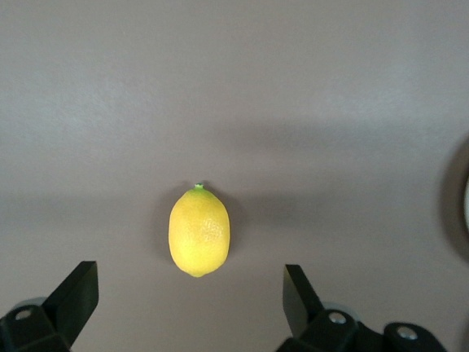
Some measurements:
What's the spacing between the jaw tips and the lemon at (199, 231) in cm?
Approximately 13.1 centimetres
